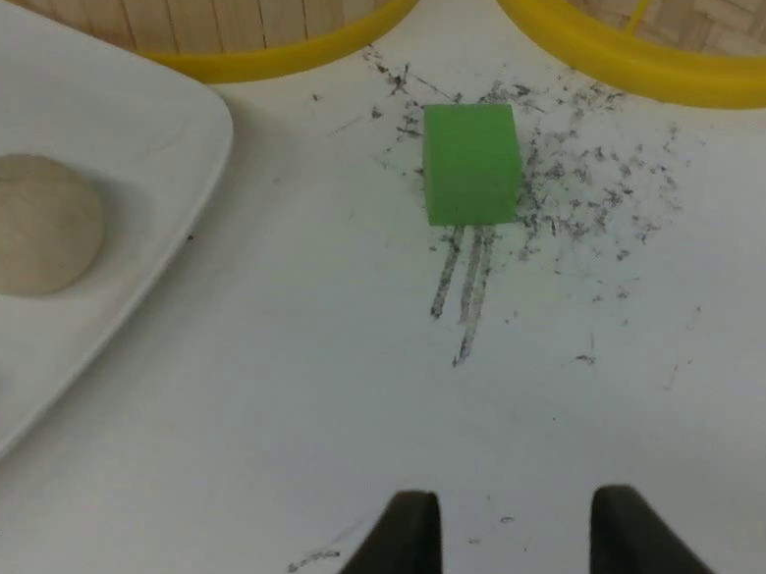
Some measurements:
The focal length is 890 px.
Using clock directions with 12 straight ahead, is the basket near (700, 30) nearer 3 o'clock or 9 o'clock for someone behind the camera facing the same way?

3 o'clock

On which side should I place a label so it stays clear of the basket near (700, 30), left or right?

left

